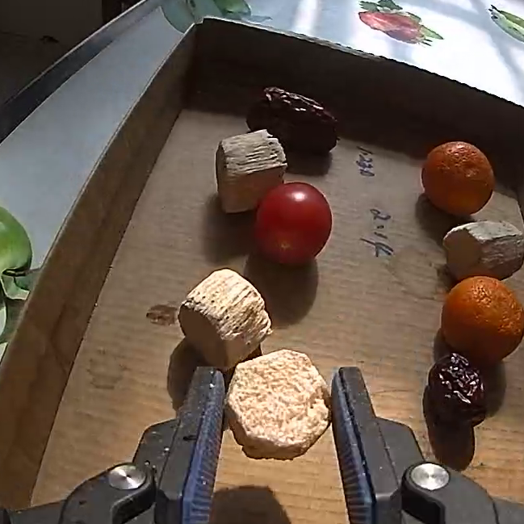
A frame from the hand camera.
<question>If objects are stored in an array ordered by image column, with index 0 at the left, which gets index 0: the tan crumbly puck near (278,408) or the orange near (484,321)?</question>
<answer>The tan crumbly puck.</answer>
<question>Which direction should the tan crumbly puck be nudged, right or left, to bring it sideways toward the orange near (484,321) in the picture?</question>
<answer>Right.</answer>
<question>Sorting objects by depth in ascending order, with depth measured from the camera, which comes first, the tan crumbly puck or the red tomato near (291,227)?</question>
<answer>The tan crumbly puck.</answer>
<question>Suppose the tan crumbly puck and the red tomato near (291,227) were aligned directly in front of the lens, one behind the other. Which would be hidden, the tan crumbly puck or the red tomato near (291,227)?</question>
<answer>The red tomato.</answer>
